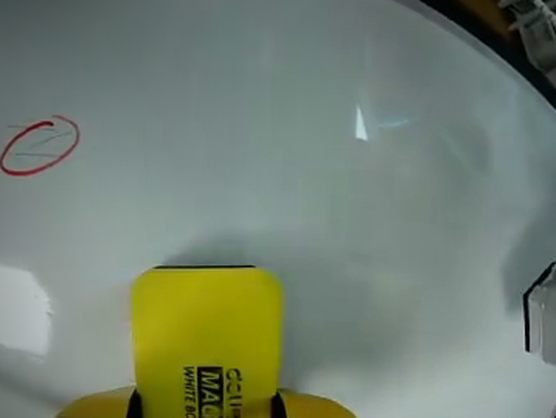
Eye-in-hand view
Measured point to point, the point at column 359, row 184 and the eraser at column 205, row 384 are 11.0cm apart.
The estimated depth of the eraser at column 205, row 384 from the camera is 8.9cm.
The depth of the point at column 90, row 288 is 11.7cm.
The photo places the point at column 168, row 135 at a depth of 13.1cm.
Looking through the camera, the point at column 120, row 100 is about 12.7cm away.
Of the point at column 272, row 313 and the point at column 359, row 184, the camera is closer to the point at column 272, row 313.
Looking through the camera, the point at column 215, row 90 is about 13.9cm away.
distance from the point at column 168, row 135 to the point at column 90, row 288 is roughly 7.3cm
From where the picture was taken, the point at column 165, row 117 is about 13.2cm away.
